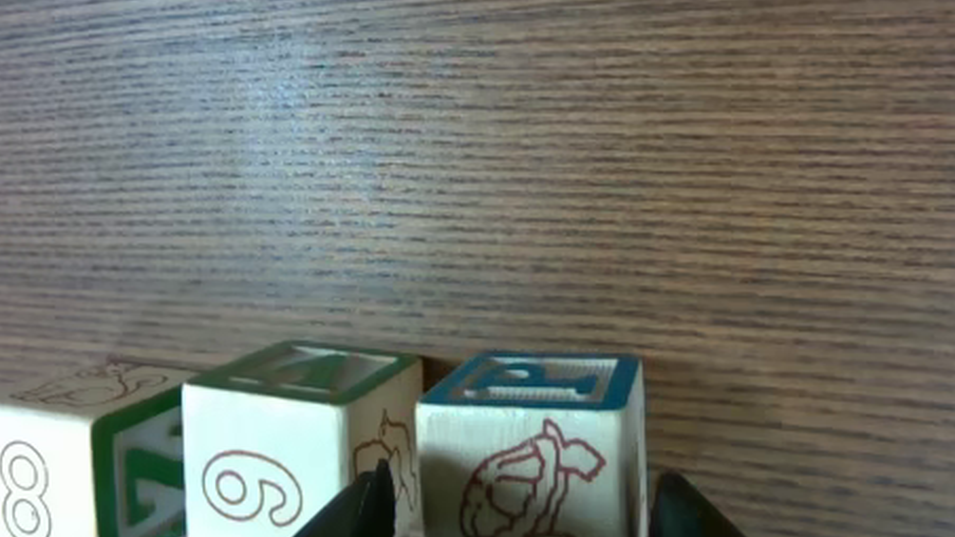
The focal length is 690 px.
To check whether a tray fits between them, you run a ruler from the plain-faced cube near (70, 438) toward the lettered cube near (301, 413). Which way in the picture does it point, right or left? right
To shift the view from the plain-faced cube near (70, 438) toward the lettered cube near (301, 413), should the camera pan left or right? right
